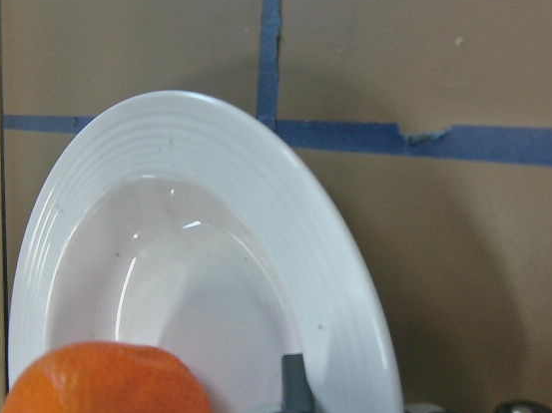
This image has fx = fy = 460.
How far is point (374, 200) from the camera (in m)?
0.153
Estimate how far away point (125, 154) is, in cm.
17.9
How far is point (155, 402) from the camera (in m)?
0.163
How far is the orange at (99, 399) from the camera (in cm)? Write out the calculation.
Actual size ~ 7.2 cm
Edges: (6, 399), (207, 399)
Size in pixels = 207 - 6 = 201 px
Depth = focal length * actual size / size in pixels = 460 * 7.2 / 201 = 16.5 cm
